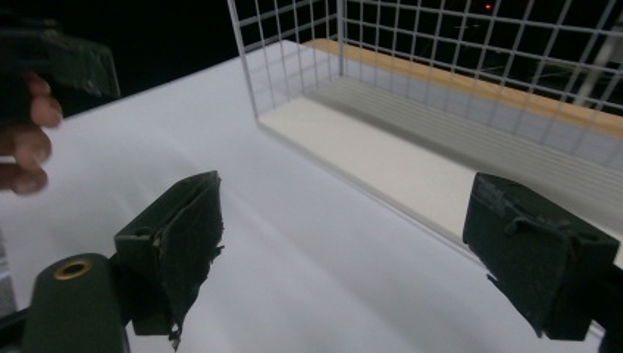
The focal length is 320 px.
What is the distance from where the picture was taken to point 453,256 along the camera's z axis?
241 millimetres

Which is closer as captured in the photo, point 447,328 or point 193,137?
point 447,328

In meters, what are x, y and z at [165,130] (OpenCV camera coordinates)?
(-0.189, -0.060, 0.414)

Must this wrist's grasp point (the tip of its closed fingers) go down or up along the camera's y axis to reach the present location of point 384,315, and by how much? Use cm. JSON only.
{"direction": "down", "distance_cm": 8.6}

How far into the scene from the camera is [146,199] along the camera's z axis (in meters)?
0.32

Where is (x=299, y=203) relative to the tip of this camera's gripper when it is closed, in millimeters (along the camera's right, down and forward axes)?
(-20, 19, 184)

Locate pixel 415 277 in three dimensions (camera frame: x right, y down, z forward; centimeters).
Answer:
(7.5, 7.3, 23.1)

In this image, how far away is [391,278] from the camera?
9.12 inches

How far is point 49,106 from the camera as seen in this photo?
7.02 inches

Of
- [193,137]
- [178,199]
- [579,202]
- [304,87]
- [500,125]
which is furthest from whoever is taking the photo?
[304,87]

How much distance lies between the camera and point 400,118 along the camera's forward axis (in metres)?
0.36

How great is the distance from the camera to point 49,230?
11.56 inches

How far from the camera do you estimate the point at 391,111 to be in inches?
14.92

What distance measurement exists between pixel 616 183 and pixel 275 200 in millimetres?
290

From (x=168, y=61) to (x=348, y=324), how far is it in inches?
21.11

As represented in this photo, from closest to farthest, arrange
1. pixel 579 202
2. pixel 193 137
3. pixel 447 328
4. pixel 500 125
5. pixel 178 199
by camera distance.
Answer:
pixel 178 199, pixel 447 328, pixel 579 202, pixel 500 125, pixel 193 137

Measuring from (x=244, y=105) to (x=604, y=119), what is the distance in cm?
43.6

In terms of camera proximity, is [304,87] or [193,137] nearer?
[193,137]

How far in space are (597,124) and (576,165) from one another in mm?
110

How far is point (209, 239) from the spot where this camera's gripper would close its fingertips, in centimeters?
4.6

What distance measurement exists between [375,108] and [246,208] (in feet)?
0.65

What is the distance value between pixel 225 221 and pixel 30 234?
0.18 metres

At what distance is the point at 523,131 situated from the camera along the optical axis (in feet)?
1.08

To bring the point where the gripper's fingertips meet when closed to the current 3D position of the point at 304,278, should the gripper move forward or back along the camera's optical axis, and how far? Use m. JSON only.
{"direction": "forward", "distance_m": 0.125}

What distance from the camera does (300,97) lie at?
420 millimetres

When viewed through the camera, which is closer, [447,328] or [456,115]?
[447,328]

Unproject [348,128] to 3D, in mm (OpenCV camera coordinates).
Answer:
(43, -53, 358)
